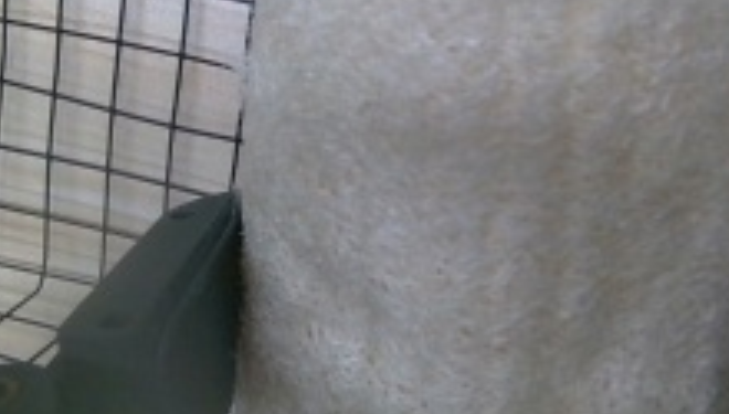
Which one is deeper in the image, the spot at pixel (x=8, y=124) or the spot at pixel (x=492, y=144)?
spot at pixel (x=8, y=124)

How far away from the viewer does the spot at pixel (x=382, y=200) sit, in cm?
7.1

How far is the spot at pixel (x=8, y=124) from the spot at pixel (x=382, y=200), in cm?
11.6

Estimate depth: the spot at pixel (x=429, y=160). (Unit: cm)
6.8

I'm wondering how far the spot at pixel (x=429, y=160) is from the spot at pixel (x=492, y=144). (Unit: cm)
0.6

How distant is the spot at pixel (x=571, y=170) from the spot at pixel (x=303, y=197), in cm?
2.7

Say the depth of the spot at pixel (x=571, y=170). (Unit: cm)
6.7

